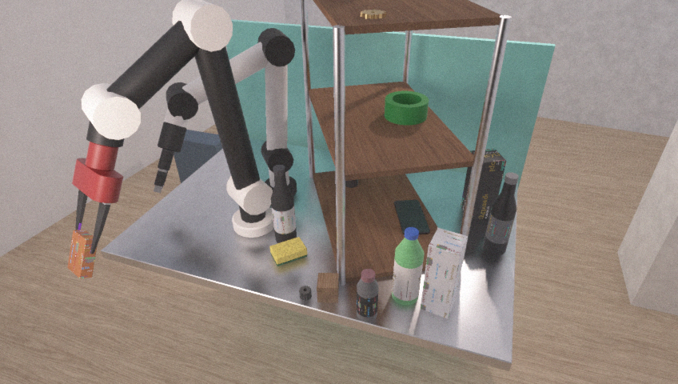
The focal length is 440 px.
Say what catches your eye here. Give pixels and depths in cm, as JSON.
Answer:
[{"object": "bottle", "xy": [501, 218], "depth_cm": 110.2}, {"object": "box", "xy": [486, 183], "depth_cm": 122.9}]

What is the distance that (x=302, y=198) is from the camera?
1397mm

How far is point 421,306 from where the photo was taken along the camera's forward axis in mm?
1012

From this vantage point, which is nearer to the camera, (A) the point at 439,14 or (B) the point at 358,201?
(A) the point at 439,14

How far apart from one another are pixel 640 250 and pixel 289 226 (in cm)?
195.3

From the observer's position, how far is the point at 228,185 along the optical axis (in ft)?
3.996

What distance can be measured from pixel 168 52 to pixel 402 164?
54.4 cm

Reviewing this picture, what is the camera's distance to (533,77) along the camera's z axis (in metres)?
1.309

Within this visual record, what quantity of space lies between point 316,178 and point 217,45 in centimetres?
62.8

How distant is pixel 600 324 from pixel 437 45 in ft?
5.349

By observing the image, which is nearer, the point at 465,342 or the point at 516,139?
the point at 465,342

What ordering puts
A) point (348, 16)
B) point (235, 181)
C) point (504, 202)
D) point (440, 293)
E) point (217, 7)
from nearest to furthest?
point (348, 16) → point (217, 7) → point (440, 293) → point (504, 202) → point (235, 181)

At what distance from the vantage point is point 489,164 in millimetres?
1194

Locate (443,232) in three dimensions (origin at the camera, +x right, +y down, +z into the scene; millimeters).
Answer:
(225, 87, 946)

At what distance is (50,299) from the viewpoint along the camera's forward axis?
2.279 metres

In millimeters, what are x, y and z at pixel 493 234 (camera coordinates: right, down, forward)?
(401, 109, 1138)

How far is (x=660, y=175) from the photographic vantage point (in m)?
2.145

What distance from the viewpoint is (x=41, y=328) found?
2127 millimetres
